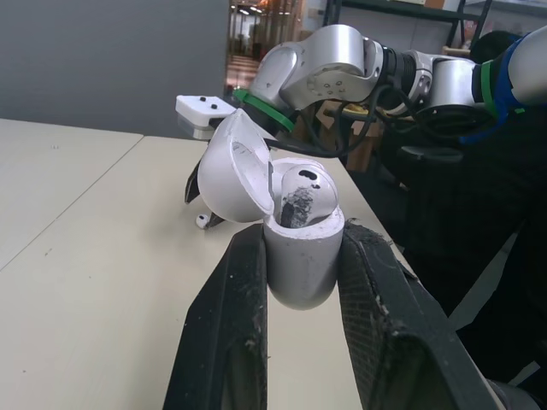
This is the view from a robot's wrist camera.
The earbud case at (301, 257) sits 3.1 in from the camera.
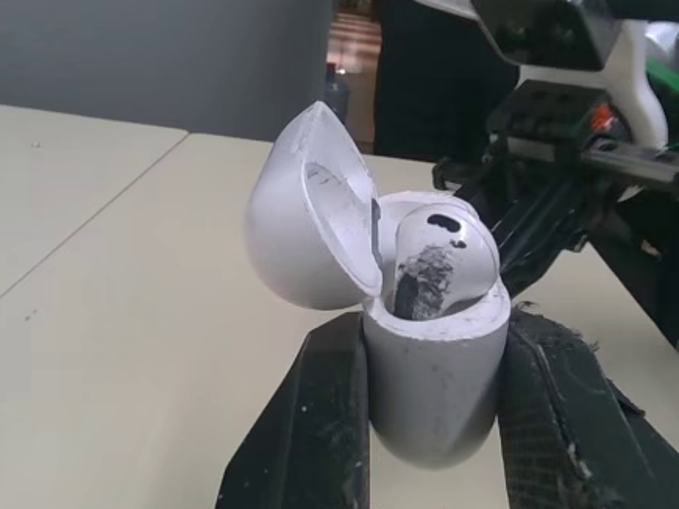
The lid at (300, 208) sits 3.1 in from the camera.
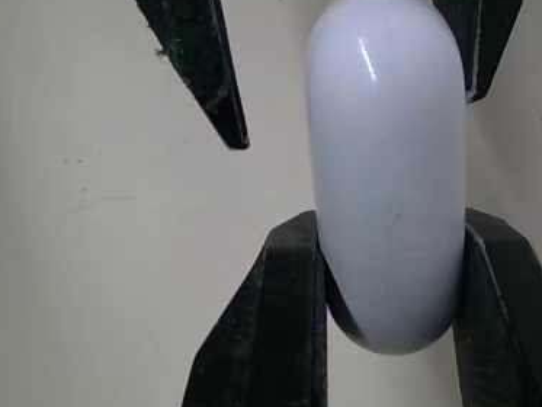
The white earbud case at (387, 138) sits 2.6 in from the camera.
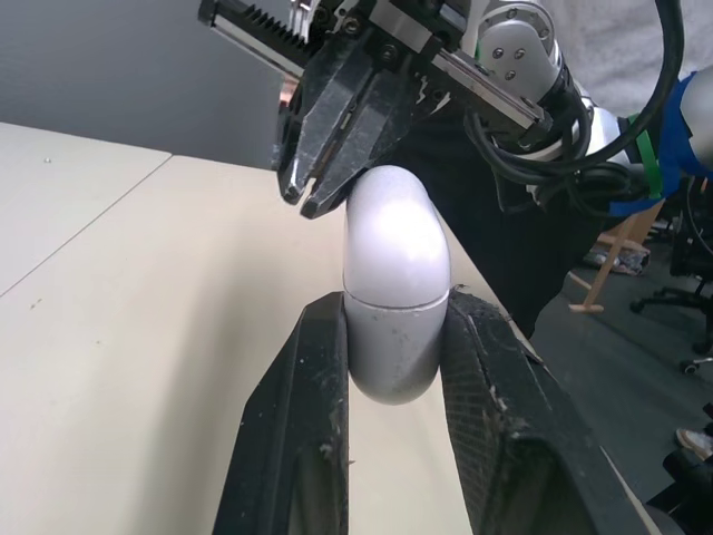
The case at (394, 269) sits 3.0 in from the camera.
